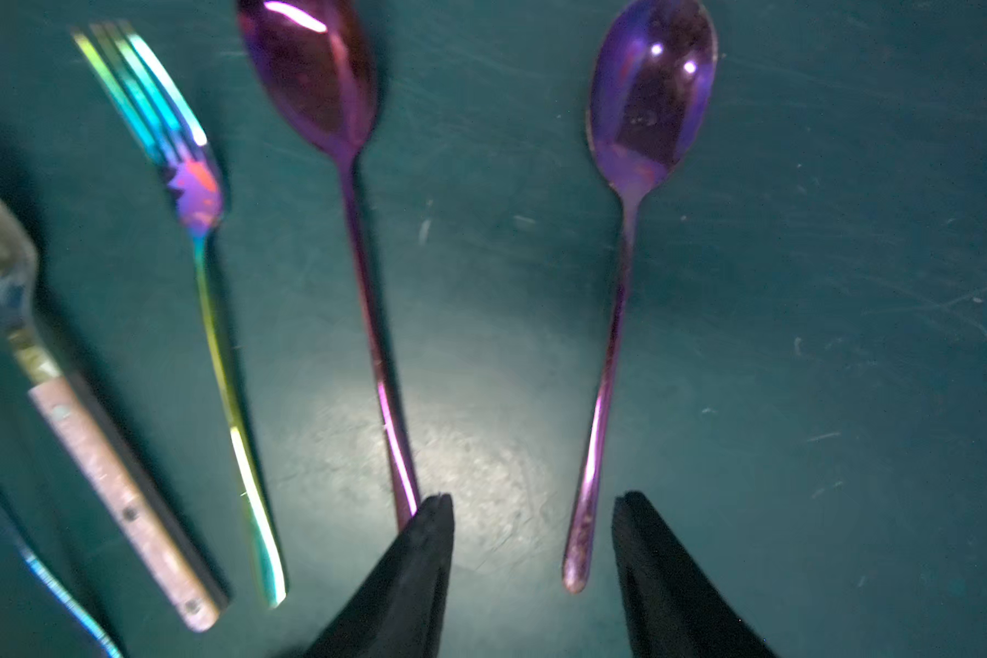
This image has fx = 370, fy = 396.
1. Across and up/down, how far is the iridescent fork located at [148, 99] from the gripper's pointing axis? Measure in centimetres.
14.0 to the left, 9.3 up
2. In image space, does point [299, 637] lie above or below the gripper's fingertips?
below
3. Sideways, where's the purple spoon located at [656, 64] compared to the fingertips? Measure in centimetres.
3.4 to the right
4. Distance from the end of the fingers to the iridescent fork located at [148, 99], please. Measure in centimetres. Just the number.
18.9
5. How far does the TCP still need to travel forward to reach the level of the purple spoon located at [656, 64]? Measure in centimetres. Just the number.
7.0
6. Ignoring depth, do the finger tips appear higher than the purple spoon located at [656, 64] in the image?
no
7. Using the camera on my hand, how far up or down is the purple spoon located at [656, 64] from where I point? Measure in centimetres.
10.1 up
